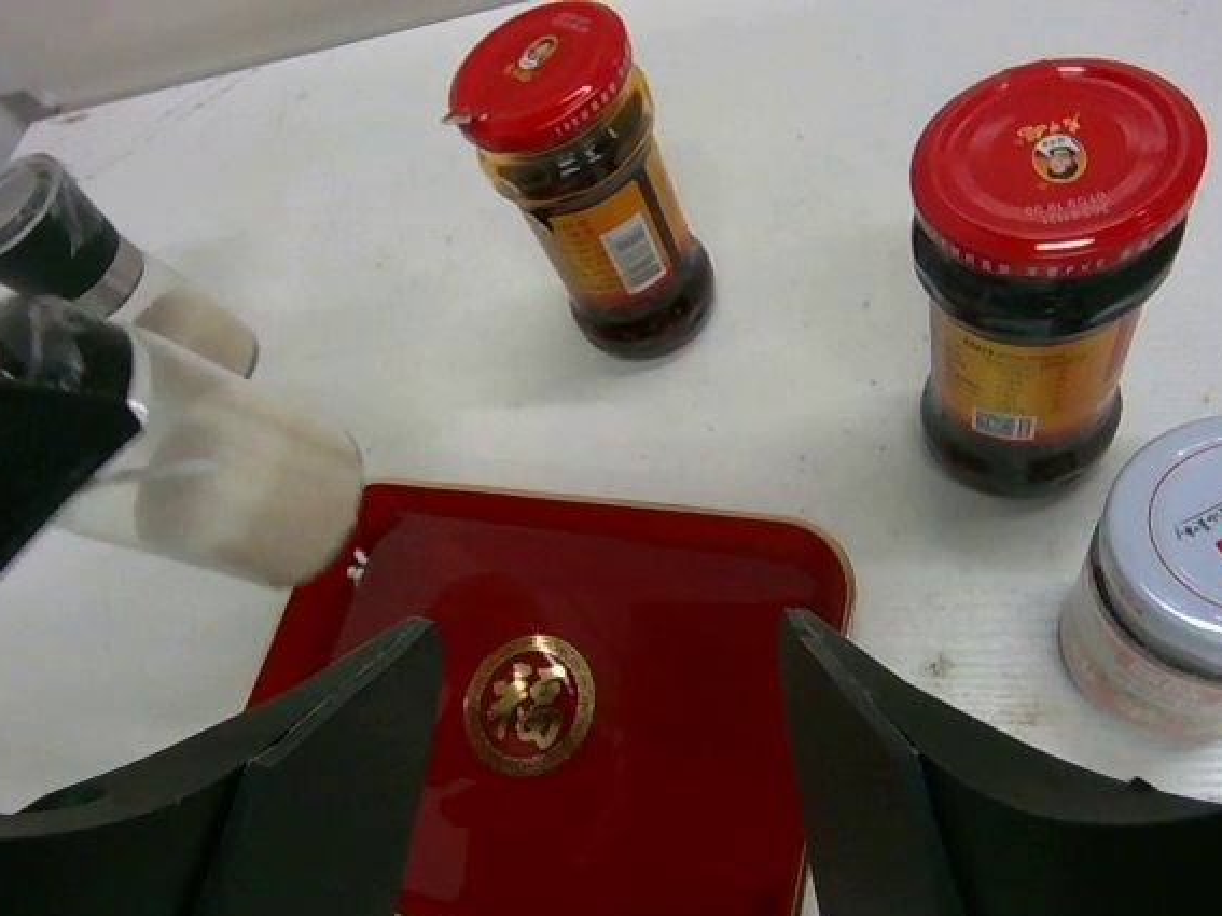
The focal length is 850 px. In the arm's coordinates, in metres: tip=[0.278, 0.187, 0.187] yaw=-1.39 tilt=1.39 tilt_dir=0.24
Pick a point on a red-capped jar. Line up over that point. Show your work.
Red-capped jar: at (1054, 173)
Going straight down, the gripper lands at: (783, 803)
Error right in the image ~ 0.102 m
Error up in the image ~ 0.113 m
Image right, in the arm's axes = (cos(yaw), sin(yaw)) = (cos(-1.39), sin(-1.39)) = (0.180, -0.984)
Image up, in the arm's axes = (-sin(yaw), cos(yaw)) = (0.984, 0.180)
Move = error right * image right + error up * image up = 0.102 * (0.180, -0.984) + 0.113 * (0.984, 0.180) = (0.130, -0.080) m
New position = tip + move = (0.278, 0.187) + (0.130, -0.080) = (0.408, 0.107) m
Length of the move = sqrt(0.130**2 + (-0.080)**2) = 0.153 m
Lined up before moving (within 0.02 m)? 0.153 >= 0.02, so no
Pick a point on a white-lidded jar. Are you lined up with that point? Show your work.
White-lidded jar: at (1188, 630)
Going straight down, the gripper lands at: (783, 803)
Error right in the image ~ 0.109 m
Error up in the image ~ 0.014 m
Image right, in the arm's axes = (cos(yaw), sin(yaw)) = (cos(-1.39), sin(-1.39)) = (0.180, -0.984)
Image up, in the arm's axes = (-sin(yaw), cos(yaw)) = (0.984, 0.180)
Move = error right * image right + error up * image up = 0.109 * (0.180, -0.984) + 0.014 * (0.984, 0.180) = (0.033, -0.105) m
New position = tip + move = (0.278, 0.187) + (0.033, -0.105) = (0.311, 0.082) m
Length of the move = sqrt(0.033**2 + (-0.105)**2) = 0.110 m
Lined up (within 0.02 m)? 0.110 >= 0.02, so no
